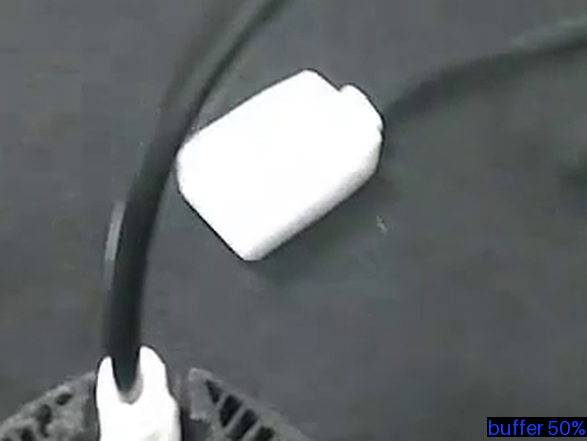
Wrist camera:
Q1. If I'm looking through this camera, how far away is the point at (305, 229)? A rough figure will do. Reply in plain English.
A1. Maybe 23 cm.

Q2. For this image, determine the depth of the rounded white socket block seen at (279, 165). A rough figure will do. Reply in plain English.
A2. About 22 cm from the camera.

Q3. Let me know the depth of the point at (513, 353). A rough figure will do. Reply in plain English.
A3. The camera is 22 cm from the point at (513, 353).

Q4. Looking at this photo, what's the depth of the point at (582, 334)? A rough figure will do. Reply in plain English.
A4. Somewhere near 22 cm.

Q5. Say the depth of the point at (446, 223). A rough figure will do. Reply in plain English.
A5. 23 cm from the camera.

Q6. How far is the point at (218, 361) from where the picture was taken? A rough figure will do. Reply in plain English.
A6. Roughly 21 cm.

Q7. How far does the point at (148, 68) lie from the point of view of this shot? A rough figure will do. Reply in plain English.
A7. Depth: 26 cm.

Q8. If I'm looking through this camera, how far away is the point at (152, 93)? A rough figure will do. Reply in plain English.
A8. 26 cm or so.

